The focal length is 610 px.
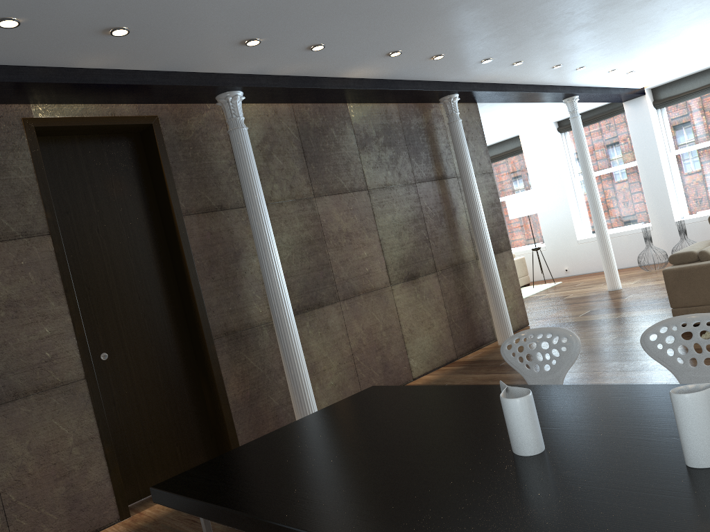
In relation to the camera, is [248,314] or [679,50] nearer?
[248,314]

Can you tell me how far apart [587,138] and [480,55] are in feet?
21.5

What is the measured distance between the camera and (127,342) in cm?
462

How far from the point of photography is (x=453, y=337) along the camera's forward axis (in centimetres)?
680

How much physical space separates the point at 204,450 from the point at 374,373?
1.78 m

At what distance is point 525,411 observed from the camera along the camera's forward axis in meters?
1.71

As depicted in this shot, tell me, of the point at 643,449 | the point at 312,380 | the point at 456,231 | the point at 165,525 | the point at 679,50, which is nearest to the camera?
the point at 643,449

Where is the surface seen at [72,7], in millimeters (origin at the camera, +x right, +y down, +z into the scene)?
(-1481, -1354, 3223)

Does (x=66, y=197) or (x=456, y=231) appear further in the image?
(x=456, y=231)

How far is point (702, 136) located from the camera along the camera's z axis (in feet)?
33.8

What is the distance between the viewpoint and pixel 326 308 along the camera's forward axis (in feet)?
18.6

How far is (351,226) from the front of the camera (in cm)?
602

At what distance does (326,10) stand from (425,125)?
3.13 meters

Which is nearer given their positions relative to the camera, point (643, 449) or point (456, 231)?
point (643, 449)

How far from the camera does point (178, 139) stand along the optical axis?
16.1 feet

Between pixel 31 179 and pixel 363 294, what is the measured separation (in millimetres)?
3050

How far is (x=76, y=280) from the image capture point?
4.44 metres

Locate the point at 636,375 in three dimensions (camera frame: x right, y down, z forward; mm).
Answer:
(2138, 834, 4665)

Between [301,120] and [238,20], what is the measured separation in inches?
76.4

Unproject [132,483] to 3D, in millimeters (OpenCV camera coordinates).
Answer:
(-1628, 1588, 4492)

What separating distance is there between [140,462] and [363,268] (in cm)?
266

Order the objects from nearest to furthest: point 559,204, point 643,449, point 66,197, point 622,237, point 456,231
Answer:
1. point 643,449
2. point 66,197
3. point 456,231
4. point 622,237
5. point 559,204

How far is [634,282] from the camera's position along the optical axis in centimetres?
926
